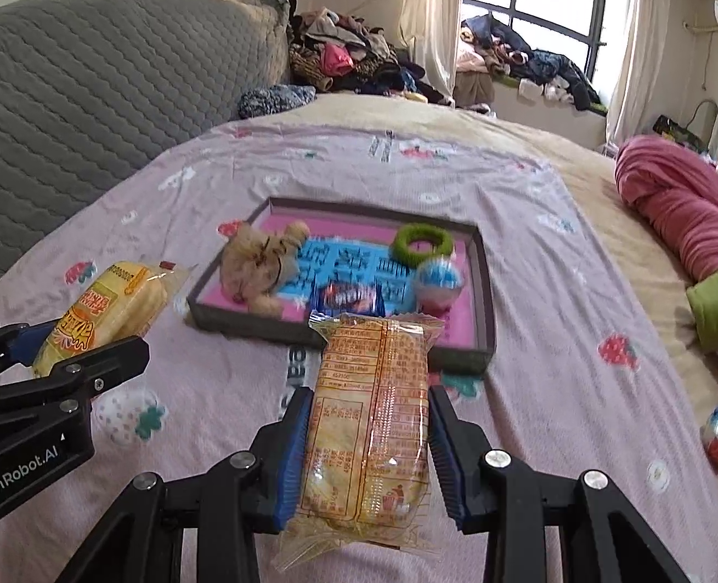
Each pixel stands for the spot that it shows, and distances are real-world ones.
Distance of point (202, 102) relative to point (299, 104)?

43 cm

Distance of point (128, 396) relative to point (170, 475)?

9 cm

Distance of point (207, 499) relative to point (160, 287)?

12 cm

